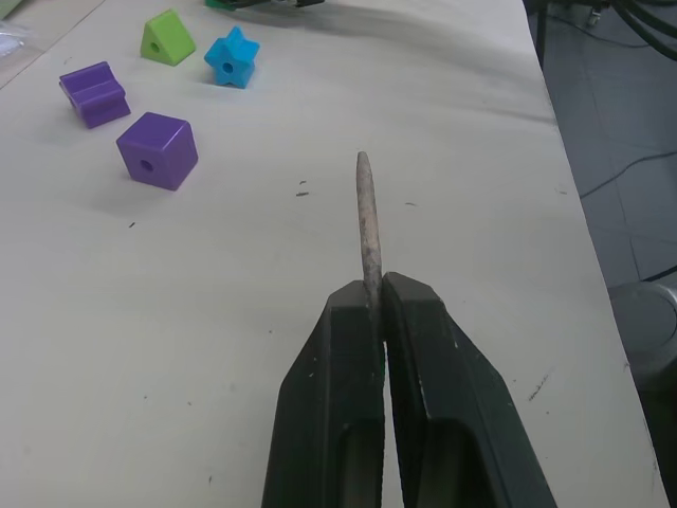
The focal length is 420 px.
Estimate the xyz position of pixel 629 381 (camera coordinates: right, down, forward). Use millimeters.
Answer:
(128, 57, 182)

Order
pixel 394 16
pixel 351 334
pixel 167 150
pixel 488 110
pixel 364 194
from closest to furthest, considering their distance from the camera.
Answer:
pixel 351 334 < pixel 364 194 < pixel 167 150 < pixel 488 110 < pixel 394 16

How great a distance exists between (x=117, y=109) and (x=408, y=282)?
26.3 centimetres

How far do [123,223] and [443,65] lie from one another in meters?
0.271

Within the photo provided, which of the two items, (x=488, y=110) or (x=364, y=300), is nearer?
(x=364, y=300)

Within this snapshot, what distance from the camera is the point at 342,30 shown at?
1.211 feet

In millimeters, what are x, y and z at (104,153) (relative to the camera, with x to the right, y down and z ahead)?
(-148, -62, 260)

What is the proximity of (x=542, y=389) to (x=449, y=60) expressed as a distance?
0.899 ft

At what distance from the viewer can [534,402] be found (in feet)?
0.573

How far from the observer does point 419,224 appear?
231 mm

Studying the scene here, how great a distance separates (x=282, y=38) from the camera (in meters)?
0.355

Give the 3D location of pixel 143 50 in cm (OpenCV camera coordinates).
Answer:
(-15.4, -16.0, 32.6)

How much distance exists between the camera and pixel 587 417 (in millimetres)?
172

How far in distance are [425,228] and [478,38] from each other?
23.9cm

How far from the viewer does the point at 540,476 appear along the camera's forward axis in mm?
55

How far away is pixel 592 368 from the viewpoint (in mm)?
185

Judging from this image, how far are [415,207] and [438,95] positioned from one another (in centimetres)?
12.2

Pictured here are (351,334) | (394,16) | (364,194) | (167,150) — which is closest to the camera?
(351,334)

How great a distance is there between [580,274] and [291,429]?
0.206 meters

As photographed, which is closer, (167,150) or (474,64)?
(167,150)

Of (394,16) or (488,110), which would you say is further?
(394,16)

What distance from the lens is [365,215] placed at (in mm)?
109

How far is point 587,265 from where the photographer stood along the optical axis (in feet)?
0.724
